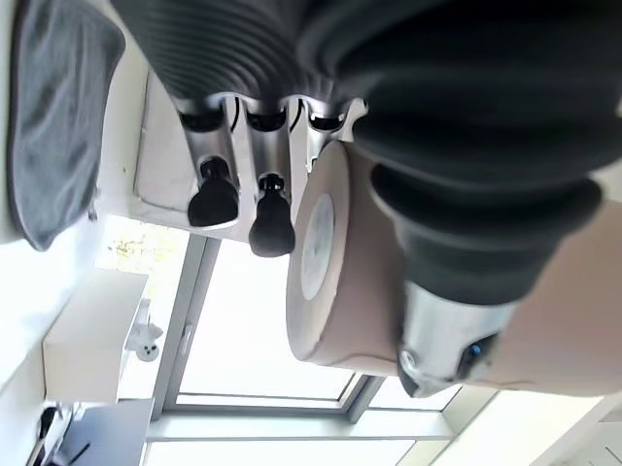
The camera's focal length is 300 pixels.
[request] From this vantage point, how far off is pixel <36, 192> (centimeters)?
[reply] ~30.7 cm
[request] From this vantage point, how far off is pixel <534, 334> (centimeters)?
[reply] ~10.6 cm
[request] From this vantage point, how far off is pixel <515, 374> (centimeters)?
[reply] ~11.2 cm
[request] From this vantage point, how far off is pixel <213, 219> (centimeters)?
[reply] ~10.8 cm
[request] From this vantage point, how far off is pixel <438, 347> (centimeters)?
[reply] ~8.4 cm
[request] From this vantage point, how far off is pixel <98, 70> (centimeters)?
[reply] ~37.7 cm
